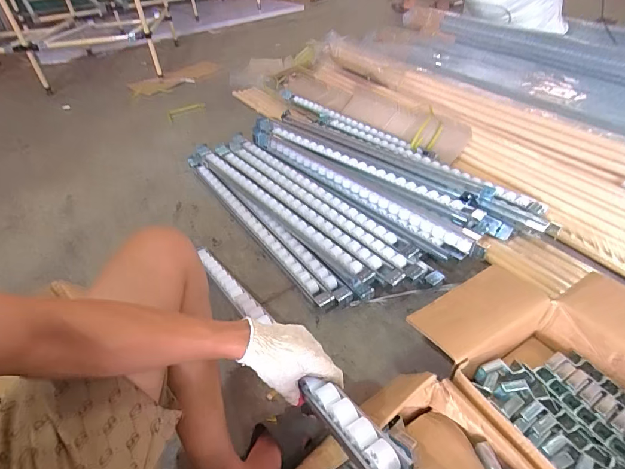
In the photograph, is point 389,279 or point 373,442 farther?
point 389,279

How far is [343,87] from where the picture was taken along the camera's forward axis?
1.892 meters

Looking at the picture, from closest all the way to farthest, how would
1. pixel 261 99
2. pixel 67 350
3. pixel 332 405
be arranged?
pixel 67 350, pixel 332 405, pixel 261 99

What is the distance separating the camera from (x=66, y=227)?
4.298 ft

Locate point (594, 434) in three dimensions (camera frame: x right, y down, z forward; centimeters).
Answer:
(49.4, 34.9, 63.8)

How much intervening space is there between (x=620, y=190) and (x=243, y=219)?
45.61 inches

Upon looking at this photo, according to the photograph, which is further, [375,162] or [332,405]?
[375,162]

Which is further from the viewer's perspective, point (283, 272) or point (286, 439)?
point (283, 272)

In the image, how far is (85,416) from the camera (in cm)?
40.4

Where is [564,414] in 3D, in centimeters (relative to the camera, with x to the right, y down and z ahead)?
(45.9, 32.7, 66.2)

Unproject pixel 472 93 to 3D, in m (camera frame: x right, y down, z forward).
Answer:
(0.660, -0.581, 1.504)

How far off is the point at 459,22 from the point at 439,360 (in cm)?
241.4

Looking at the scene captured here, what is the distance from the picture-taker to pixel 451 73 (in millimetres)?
1792

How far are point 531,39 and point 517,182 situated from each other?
123.5cm

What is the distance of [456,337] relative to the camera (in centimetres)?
68.5

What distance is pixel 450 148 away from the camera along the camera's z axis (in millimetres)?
1324

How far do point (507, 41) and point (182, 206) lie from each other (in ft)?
6.295

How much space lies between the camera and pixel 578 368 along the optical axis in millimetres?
725

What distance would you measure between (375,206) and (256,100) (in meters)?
1.328

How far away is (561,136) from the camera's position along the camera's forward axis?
1252mm

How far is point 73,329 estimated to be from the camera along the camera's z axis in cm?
36.9

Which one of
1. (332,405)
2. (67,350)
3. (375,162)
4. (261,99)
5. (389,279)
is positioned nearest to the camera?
(67,350)

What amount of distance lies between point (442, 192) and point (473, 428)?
2.091 ft
